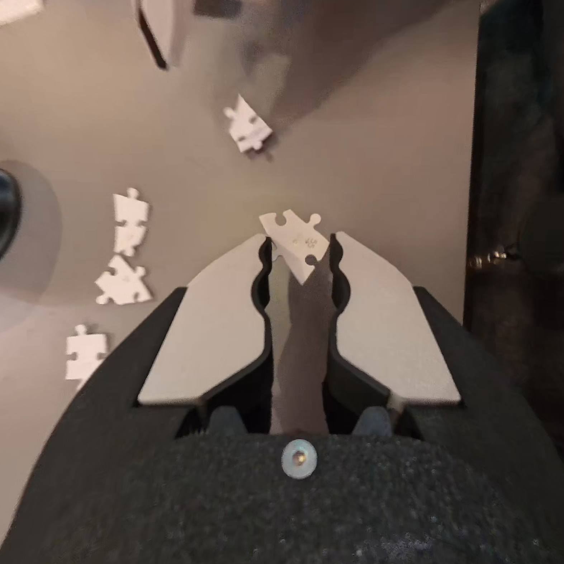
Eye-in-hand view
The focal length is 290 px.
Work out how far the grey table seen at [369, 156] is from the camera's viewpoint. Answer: Approx. 6.2 inches
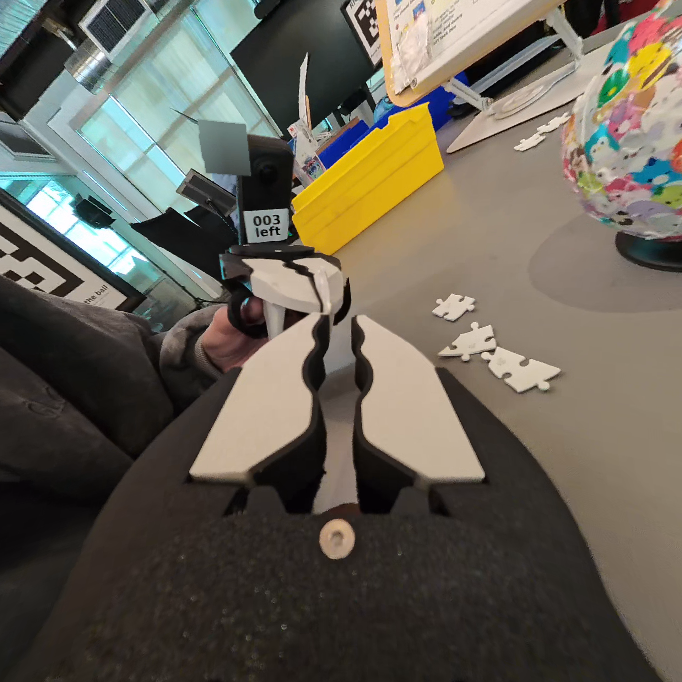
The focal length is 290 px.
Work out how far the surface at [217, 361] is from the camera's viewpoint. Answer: Approx. 11.3 inches
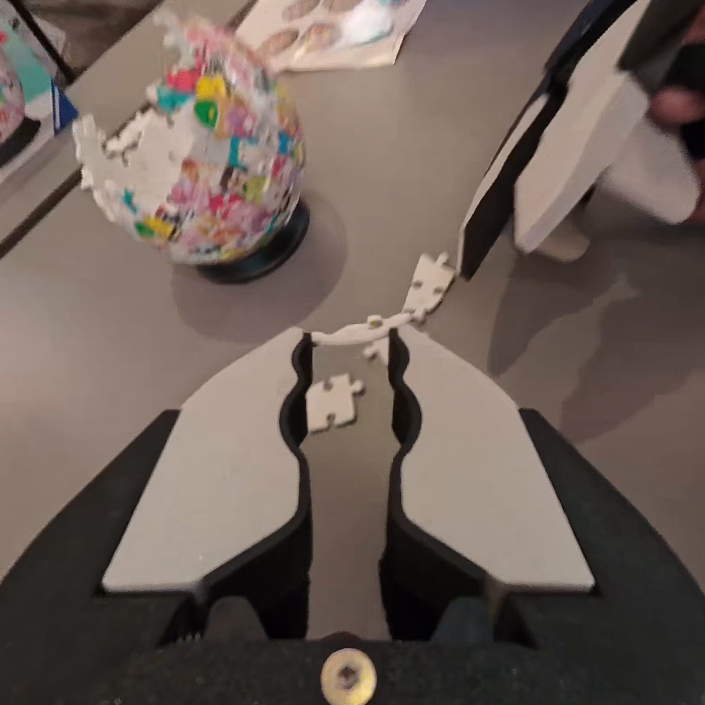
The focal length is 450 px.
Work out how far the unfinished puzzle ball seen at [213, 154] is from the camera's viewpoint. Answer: Approx. 8.8 inches
